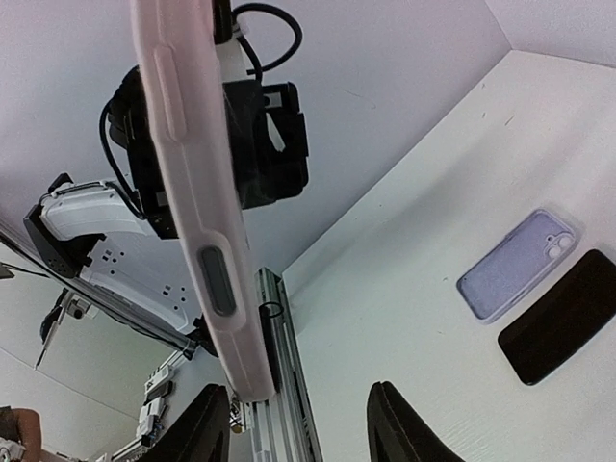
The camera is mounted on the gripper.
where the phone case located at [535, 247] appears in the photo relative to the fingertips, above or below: above
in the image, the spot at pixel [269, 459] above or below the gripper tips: below
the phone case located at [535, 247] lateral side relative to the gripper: right
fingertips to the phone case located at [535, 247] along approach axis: 8 in
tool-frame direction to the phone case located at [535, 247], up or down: down
